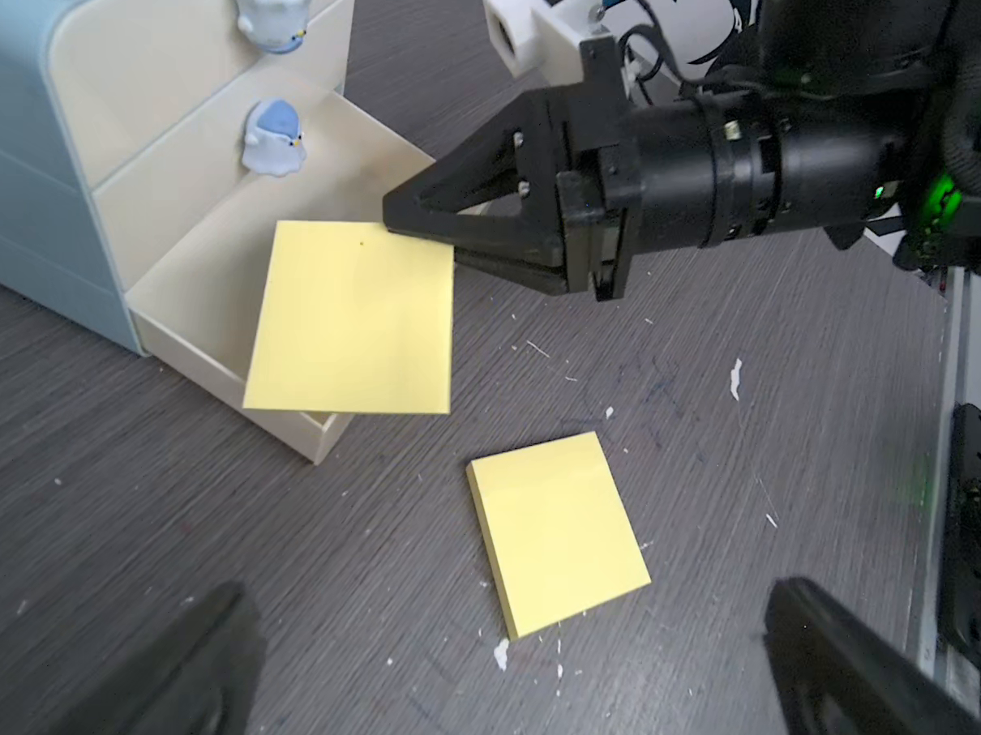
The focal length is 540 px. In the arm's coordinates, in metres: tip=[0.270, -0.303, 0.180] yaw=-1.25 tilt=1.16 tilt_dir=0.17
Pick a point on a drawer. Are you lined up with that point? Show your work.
Drawer: pixel (146, 48)
Where the gripper would land, going straight down: (369, 697)
Error right in the image ≈ -0.109 m
Error up in the image ≈ 0.141 m
Image right, in the arm's axes = (cos(yaw), sin(yaw)) = (cos(-1.25), sin(-1.25)) = (0.315, -0.949)
Image up, in the arm's axes = (-sin(yaw), cos(yaw)) = (0.949, 0.315)
Move = error right × image right + error up × image up = -0.109 × (0.315, -0.949) + 0.141 × (0.949, 0.315) = (0.099, 0.148) m
Target = tip + move = (0.270, -0.303) + (0.099, 0.148) = (0.369, -0.155) m
Length of the move = √(0.099² + 0.148²) = 0.178 m
Lined up (within 0.02 m)? 0.178 ≥ 0.02, so no
